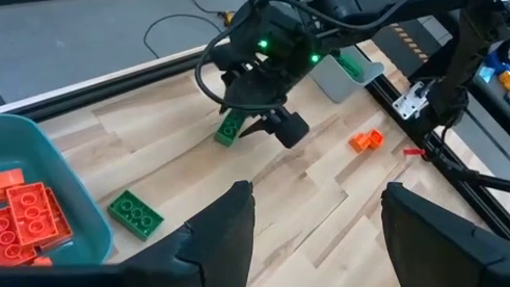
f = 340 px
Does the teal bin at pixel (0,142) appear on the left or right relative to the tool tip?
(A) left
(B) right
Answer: (A)
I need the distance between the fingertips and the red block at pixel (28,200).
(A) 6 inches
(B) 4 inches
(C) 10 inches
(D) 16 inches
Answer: (D)
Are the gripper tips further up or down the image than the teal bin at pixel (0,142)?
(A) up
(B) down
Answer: (B)
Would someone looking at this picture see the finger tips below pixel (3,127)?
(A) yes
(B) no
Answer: (A)
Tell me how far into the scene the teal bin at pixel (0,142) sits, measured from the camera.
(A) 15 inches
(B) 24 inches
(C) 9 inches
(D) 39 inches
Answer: (A)
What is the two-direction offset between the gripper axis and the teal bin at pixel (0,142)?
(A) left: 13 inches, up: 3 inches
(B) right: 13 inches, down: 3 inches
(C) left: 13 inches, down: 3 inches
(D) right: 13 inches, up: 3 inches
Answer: (C)
